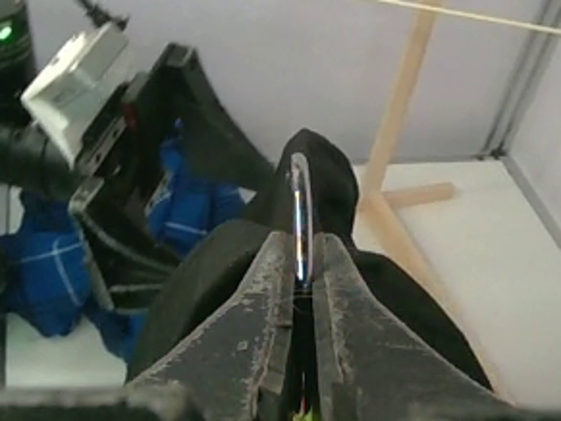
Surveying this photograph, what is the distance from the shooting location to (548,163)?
42.86 inches

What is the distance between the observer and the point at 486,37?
1054mm

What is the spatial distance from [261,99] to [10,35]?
0.624m

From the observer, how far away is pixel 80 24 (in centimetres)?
90.1

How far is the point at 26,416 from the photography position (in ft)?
0.115

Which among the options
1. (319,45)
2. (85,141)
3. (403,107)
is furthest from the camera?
(319,45)

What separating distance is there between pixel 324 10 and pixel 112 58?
0.614 m

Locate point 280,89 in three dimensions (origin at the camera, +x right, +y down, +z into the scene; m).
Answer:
(0.001, -0.168, 1.037)

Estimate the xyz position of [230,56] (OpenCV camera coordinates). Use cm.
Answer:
(-6.5, -20.2, 98.3)

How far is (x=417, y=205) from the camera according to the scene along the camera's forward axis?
104.1cm

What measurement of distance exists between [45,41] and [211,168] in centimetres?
48.8

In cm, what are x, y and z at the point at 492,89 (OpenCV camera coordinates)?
(32.4, -18.4, 112.7)

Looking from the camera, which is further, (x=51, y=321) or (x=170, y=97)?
(x=51, y=321)

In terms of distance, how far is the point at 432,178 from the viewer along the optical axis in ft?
3.582

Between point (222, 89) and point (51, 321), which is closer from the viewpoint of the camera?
point (51, 321)

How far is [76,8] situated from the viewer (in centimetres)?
88.5

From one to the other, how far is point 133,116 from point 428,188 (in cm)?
67.8

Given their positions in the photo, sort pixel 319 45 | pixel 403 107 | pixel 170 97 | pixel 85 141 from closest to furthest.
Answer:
pixel 85 141
pixel 170 97
pixel 403 107
pixel 319 45

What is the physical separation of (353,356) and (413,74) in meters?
0.806

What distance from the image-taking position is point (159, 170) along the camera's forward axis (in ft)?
1.642

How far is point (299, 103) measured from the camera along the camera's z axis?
1062mm

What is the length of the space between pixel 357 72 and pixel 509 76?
9.75 inches

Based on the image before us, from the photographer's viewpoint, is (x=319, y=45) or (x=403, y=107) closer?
(x=403, y=107)
